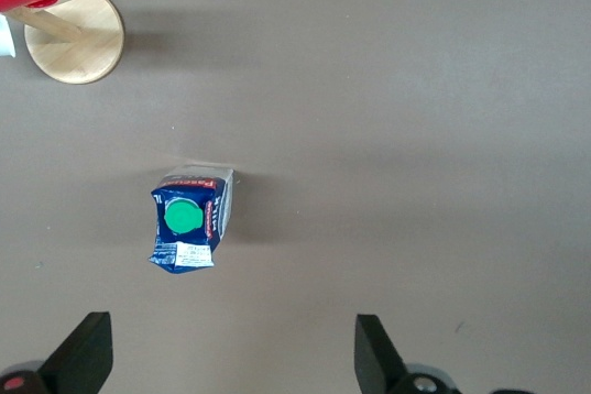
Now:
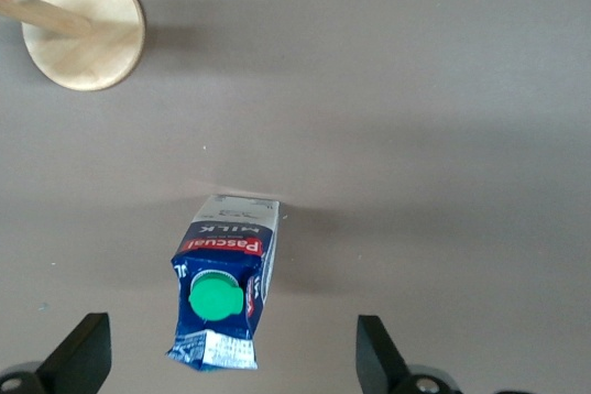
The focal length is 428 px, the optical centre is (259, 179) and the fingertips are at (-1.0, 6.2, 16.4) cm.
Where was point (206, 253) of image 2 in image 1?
[176, 188]
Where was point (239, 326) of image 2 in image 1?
[200, 236]
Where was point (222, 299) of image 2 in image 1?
[188, 217]
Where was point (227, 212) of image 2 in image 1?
[191, 172]
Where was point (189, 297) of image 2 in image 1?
[164, 216]
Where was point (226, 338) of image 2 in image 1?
[191, 246]
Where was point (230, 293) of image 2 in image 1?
[193, 212]
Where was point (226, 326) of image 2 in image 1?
[191, 238]
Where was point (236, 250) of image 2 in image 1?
[197, 186]
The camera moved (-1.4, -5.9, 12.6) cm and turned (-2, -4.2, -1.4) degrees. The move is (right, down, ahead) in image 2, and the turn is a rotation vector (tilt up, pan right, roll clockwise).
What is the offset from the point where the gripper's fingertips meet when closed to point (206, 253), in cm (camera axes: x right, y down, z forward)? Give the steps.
In image 1: (176, 188)
Lens distortion: small
Corrected for the turn = (176, 188) rotated by (2, 4.2, 1.4) degrees = (208, 171)
Shift in y = 171 - 253 = -82 px
Pixels from centre = 171 - 179 = -8 px
Depth = (focal length · move down - pixels from centre · move ahead) / shift = (428 · (-5.9) - (-8) · 12.6) / (-82) = (-2525.2 - (-100.8)) / (-82) = -2424.4 / (-82) = 29.6 cm
Right of the camera = (x - centre x) · depth / focal length = (206 - 259) · 29.6 / 428 = -3.7 cm
Down from the camera = (y - centre y) · depth / focal length = (253 - 179) · 29.6 / 428 = 5.1 cm
Offset = (right, down, depth) - fingertips = (-3.7, 5.1, 29.6) - (-1.0, 6.2, 16.4) = (-2.7, -1.1, 13.2) cm
If I closed now, would that point be between the fingertips? no
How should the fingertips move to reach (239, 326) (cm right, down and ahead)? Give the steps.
In image 1: (200, 236)
Lens distortion: small
Corrected for the turn = (200, 236) rotated by (2, 4.2, 1.4) degrees = (231, 219)
Shift in y = 219 - 326 = -107 px
Pixels from centre = 219 - 179 = 40 px
Depth = (focal length · move down - pixels from centre · move ahead) / shift = (428 · (-5.9) - 40 · 12.6) / (-107) = (-2525.2 - 504) / (-107) = -3029.2 / (-107) = 28.3 cm
Right of the camera = (x - centre x) · depth / focal length = (239 - 259) · 28.3 / 428 = -1.3 cm
Down from the camera = (y - centre y) · depth / focal length = (326 - 179) · 28.3 / 428 = 9.7 cm
Offset = (right, down, depth) - fingertips = (-1.3, 9.7, 28.3) - (-1.0, 6.2, 16.4) = (-0.3, 3.5, 11.9) cm
If I closed now, would that point be between the fingertips? no
